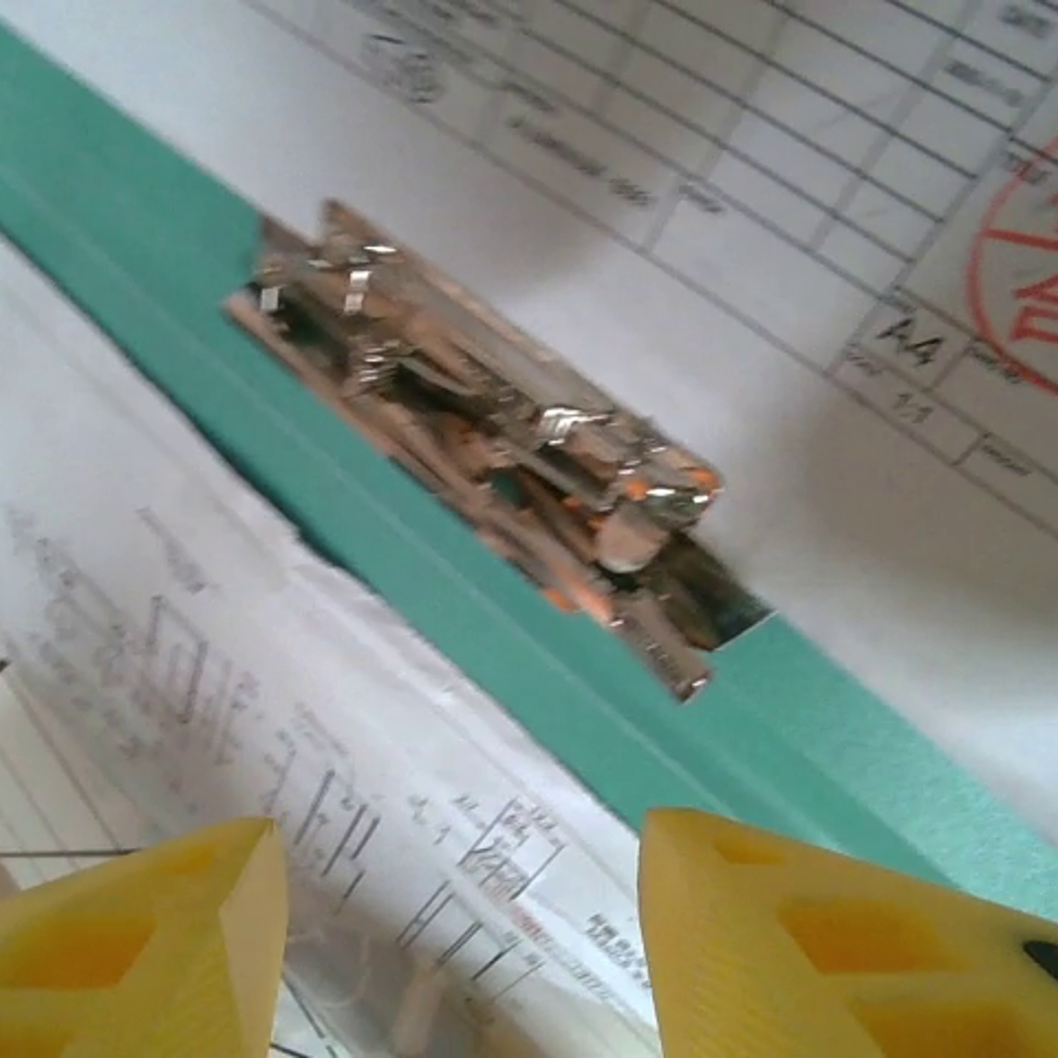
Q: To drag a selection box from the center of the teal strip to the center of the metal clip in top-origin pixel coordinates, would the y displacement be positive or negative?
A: Negative
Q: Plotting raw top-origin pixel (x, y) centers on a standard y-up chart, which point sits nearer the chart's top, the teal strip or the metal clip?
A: The teal strip
